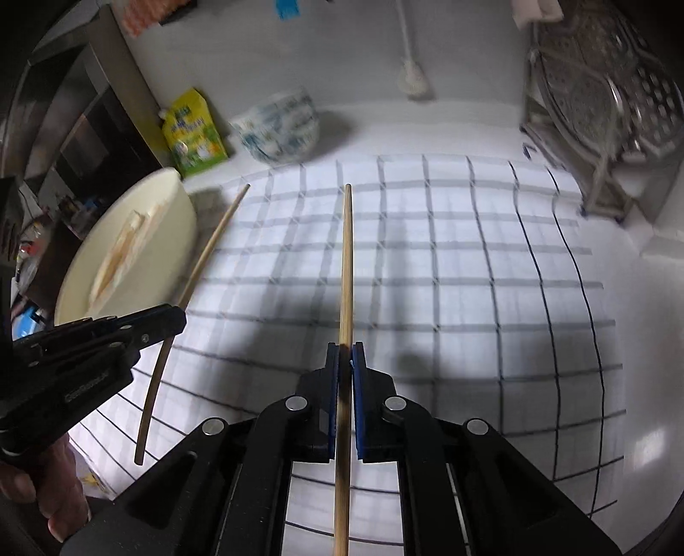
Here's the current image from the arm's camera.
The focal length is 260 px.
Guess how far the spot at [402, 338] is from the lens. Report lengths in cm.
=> Estimated at 18.4 cm.
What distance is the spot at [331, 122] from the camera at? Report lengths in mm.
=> The depth is 379 mm.
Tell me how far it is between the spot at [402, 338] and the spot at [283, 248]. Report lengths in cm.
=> About 14.8 cm.
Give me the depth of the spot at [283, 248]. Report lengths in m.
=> The camera is 0.257 m from the spot at [283, 248].
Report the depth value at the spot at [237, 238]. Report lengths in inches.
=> Somewhere near 11.2 in.
